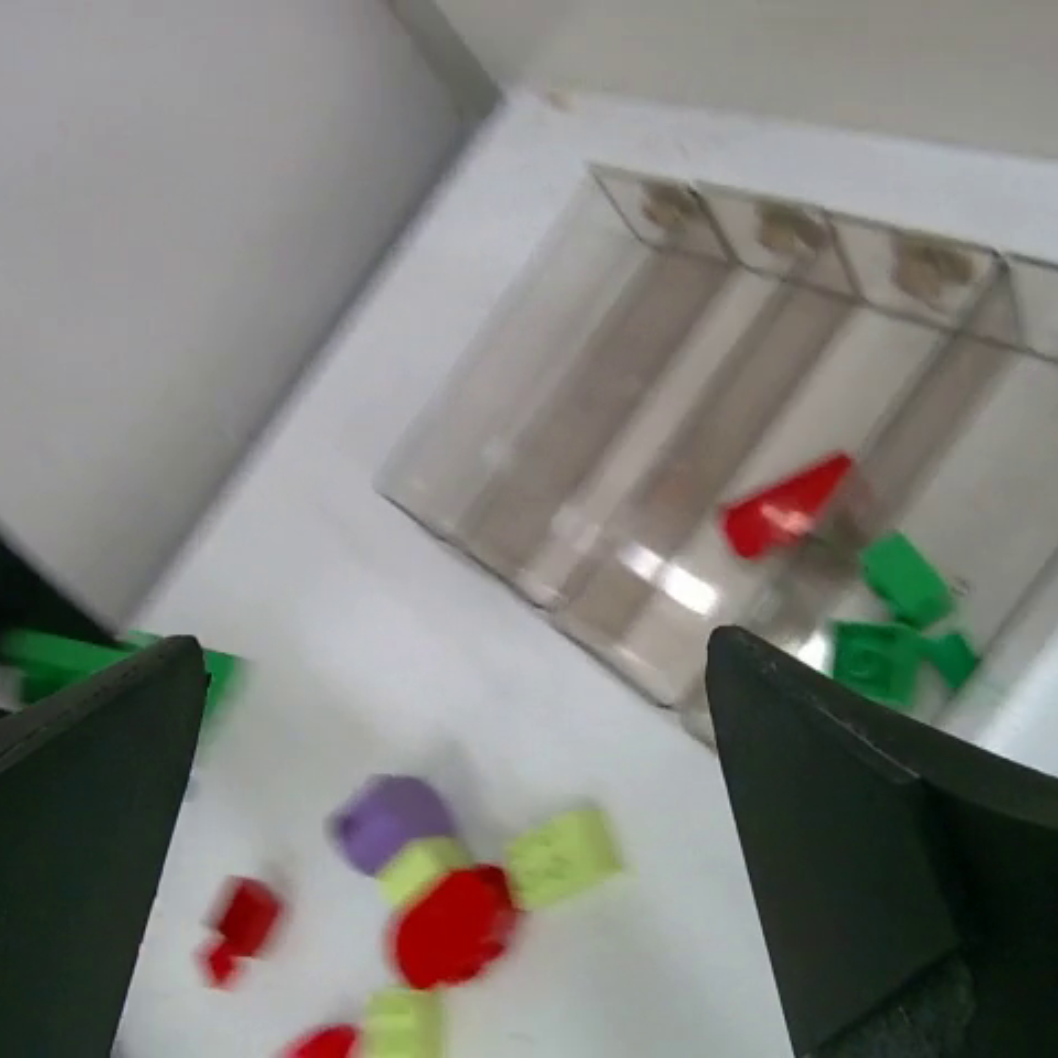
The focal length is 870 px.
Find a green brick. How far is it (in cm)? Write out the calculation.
Location: (556, 860)
Edges: (510, 876), (611, 838)
Apparent span = sqrt((611 - 510)^2 + (876 - 838)^2) = 108 px
Physical span ≈ 5.0 cm
Distance from the camera = focal length * physical span / apparent span = 870 * 5.0 / 108 = 40.3 cm
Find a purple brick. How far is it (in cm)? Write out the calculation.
Location: (395, 810)
Edges: (370, 780), (401, 846)
Apparent span = sqrt((401 - 370)^2 + (846 - 780)^2) = 73 px
Physical span ≈ 3.5 cm
Distance from the camera = focal length * physical span / apparent span = 870 * 3.5 / 73 = 41.7 cm
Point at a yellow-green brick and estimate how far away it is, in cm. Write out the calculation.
Location: (408, 876)
Edges: (384, 889), (457, 843)
Apparent span = sqrt((457 - 384)^2 + (889 - 843)^2) = 86 px
Physical span ≈ 4.1 cm
Distance from the camera = focal length * physical span / apparent span = 870 * 4.1 / 86 = 41.5 cm
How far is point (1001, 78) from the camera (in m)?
0.388
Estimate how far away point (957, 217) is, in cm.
42.7
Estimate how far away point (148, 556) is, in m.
0.790
